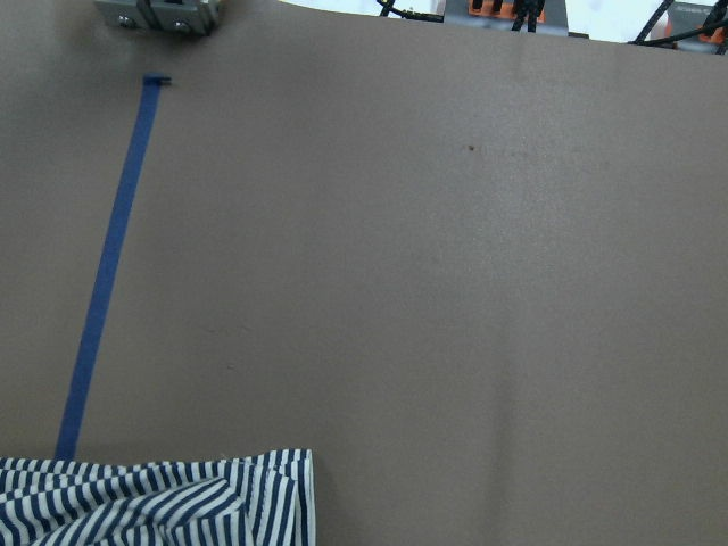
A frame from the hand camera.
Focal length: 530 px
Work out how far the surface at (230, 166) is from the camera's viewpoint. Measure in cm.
29.4 centimeters
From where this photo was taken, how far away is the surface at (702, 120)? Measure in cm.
30.3 centimeters
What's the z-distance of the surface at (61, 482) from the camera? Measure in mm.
241 millimeters
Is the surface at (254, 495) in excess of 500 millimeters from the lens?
No
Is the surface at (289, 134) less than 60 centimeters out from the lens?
Yes
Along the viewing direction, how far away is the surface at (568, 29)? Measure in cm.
39.5 centimeters
